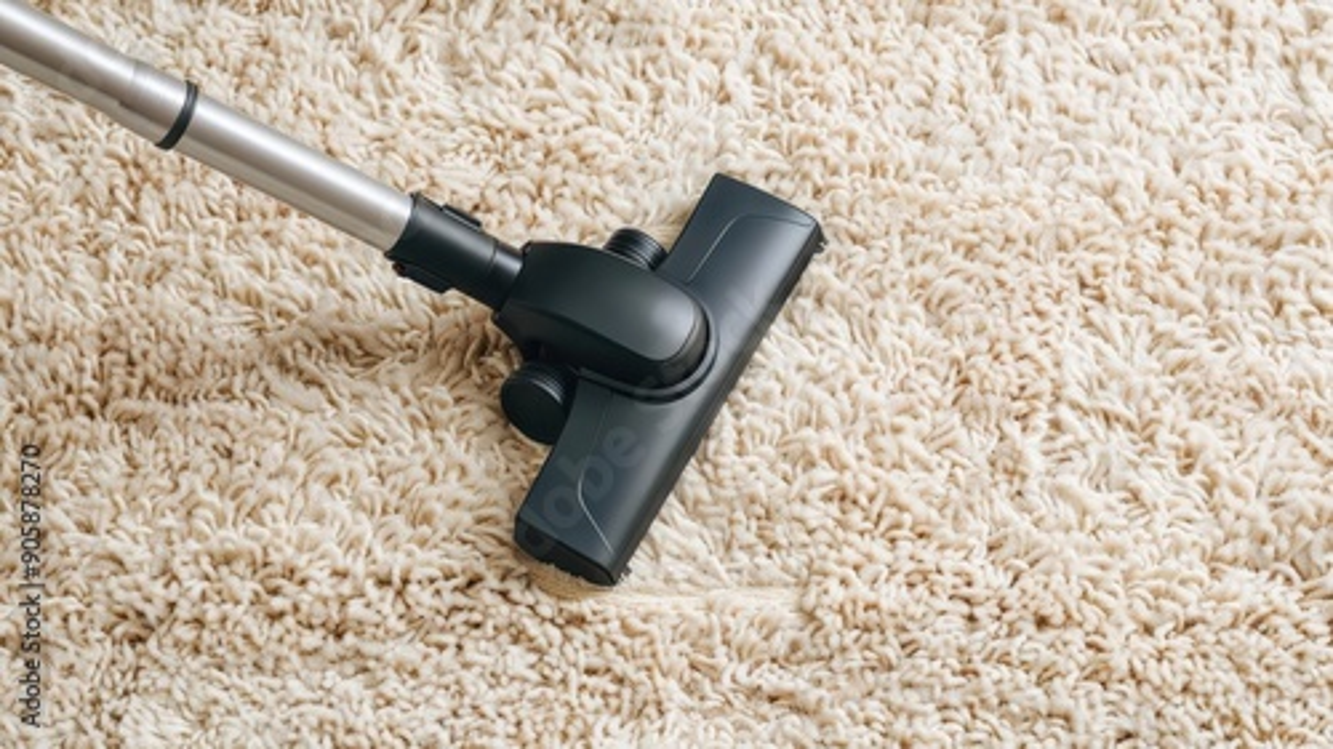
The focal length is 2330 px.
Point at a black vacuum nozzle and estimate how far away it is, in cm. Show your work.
Pixel: (619, 353)
Edges: (518, 545), (726, 177)
Size in the image = sqrt((726 - 518)^2 + (545 - 177)^2) = 423 px
True size ≈ 26.0 cm
Depth = focal length * true size / size in the image = 2330 * 26.0 / 423 = 143.2 cm
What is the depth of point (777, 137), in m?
1.559
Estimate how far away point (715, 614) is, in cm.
145.0
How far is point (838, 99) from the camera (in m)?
1.562
